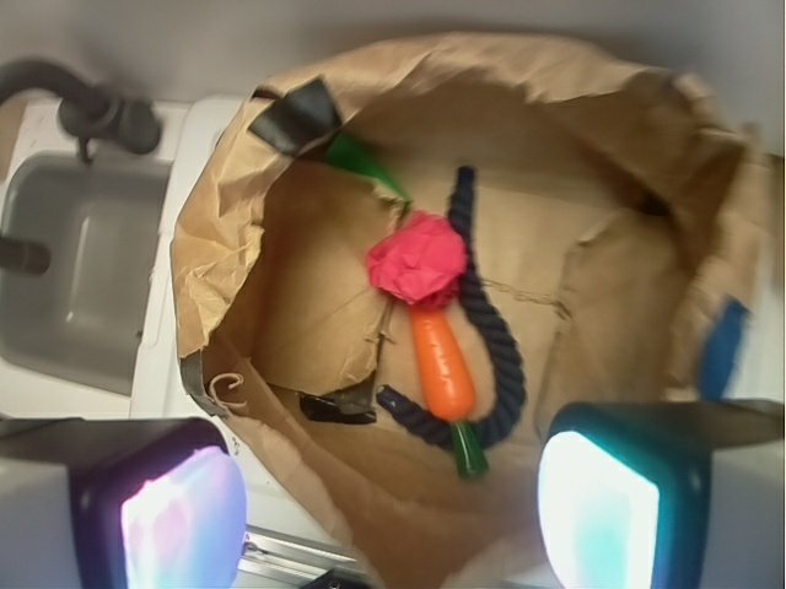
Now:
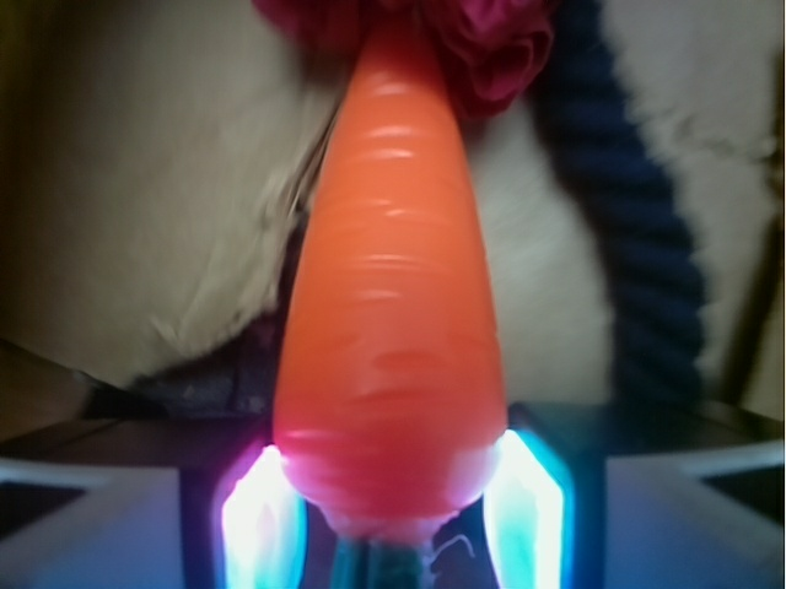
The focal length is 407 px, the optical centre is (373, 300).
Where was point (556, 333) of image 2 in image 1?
[472, 374]
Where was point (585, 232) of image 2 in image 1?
[480, 338]
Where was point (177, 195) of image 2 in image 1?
[335, 328]
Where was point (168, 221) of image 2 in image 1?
[332, 337]
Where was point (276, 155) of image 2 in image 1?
[370, 314]
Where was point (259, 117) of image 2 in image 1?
[364, 301]
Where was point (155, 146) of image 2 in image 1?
[326, 311]
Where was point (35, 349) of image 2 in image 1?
[280, 384]
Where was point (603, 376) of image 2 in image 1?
[490, 389]
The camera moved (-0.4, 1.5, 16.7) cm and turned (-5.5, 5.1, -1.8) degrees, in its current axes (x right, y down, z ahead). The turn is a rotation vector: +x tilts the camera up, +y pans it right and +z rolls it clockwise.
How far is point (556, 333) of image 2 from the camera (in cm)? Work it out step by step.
Same point in image 1: (472, 374)
Lens distortion: small
Corrected for the turn = (472, 374) rotated by (5.5, -5.1, 1.8) degrees = (432, 336)
Parallax in x = 432 − 556 = -124 px
Pixels from centre = 432 − 373 = 59 px
Depth = (focal length × move right − pixels from centre × move ahead) / parallax = (407 × (-0.4) − 59 × 16.7) / (-124) = (-162.8 − 985.3) / (-124) = -1148.1 / (-124) = 9.3 cm
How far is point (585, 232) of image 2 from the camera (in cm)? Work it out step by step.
Same point in image 1: (480, 338)
Lens distortion: small
Corrected for the turn = (480, 338) rotated by (5.5, -5.1, 1.8) degrees = (441, 301)
Parallax in x = 441 − 585 = -144 px
Pixels from centre = 441 − 373 = 68 px
Depth = (focal length × move right − pixels from centre × move ahead) / parallax = (407 × (-0.4) − 68 × 16.7) / (-144) = (-162.8 − 1135.6) / (-144) = -1298.4 / (-144) = 9.0 cm
